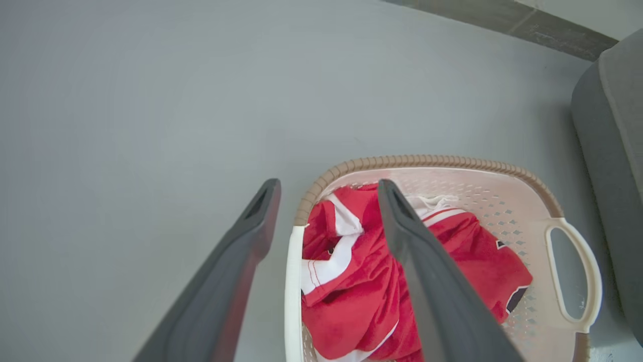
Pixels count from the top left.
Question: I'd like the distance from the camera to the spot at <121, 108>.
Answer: 31.0 cm

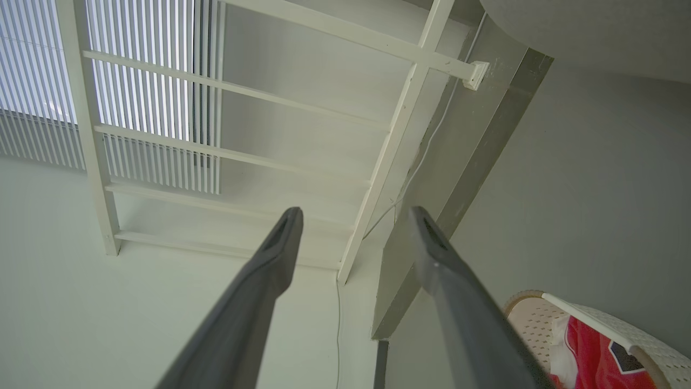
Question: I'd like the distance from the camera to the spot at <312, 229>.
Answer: 110.0 cm

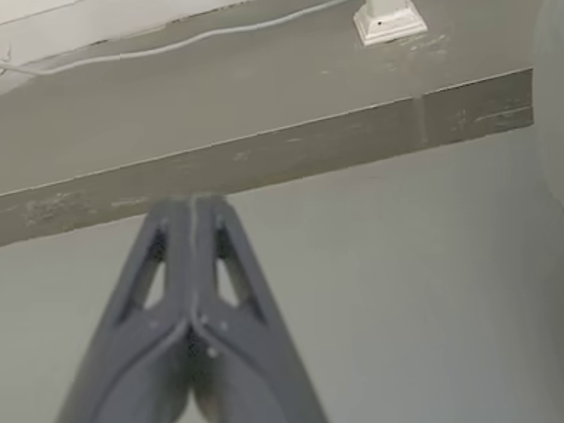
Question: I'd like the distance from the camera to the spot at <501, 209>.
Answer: 70.8 cm

